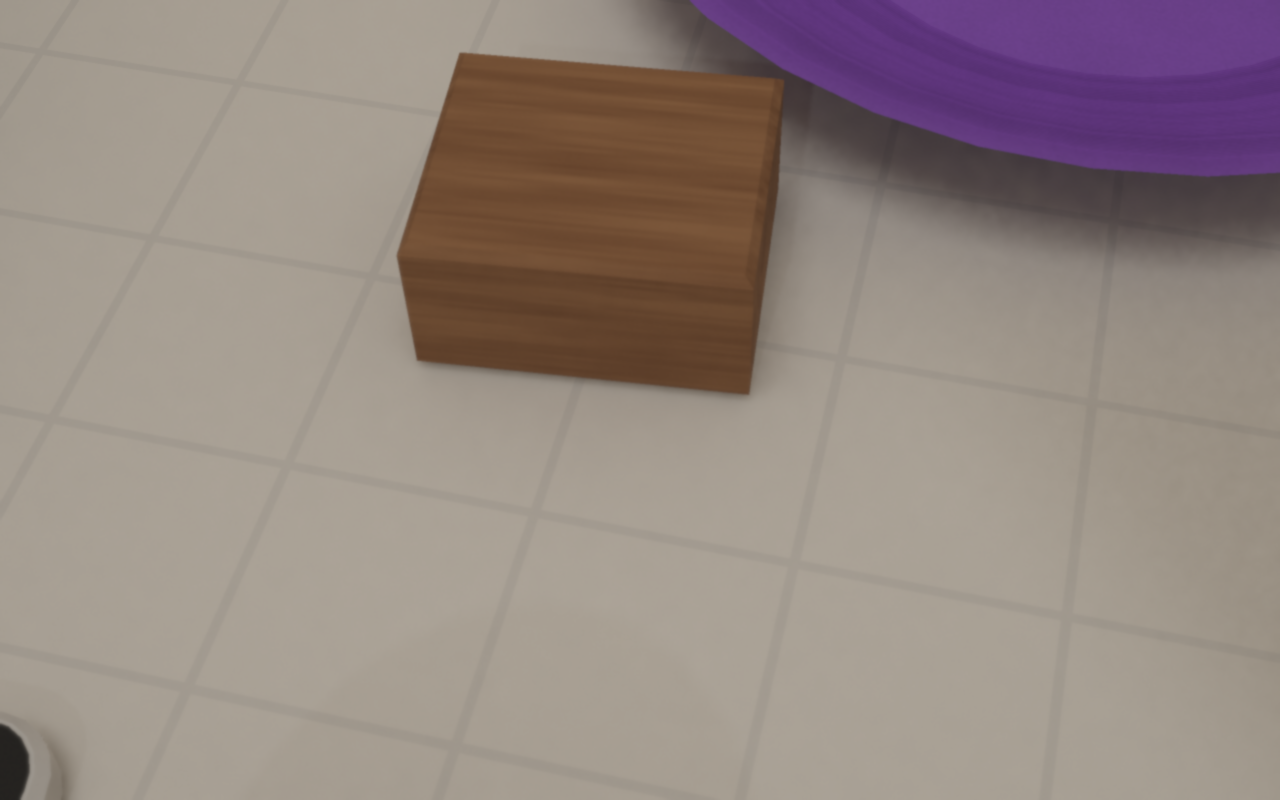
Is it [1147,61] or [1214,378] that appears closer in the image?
[1214,378]

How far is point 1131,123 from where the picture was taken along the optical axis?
0.879ft

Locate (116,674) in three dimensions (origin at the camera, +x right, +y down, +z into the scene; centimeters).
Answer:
(-6.7, 3.5, 23.1)

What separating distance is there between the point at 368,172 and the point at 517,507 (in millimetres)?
70

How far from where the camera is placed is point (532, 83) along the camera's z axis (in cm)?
26.0

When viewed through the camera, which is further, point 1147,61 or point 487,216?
point 1147,61

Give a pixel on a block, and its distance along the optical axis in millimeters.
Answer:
(595, 222), 243 millimeters

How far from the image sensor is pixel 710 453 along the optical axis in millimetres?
250

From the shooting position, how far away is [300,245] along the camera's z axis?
0.905 feet

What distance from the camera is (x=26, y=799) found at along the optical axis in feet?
0.695

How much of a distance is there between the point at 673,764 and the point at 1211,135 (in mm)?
123

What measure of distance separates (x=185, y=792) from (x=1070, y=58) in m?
0.178

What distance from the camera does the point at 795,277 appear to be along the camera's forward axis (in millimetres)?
270

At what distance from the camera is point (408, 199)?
281 millimetres

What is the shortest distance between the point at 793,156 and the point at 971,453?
0.063 metres

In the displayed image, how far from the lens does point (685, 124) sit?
10.00 inches

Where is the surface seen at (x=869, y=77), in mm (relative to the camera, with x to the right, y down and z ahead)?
(34, -48, 269)

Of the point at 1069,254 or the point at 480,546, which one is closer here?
the point at 480,546
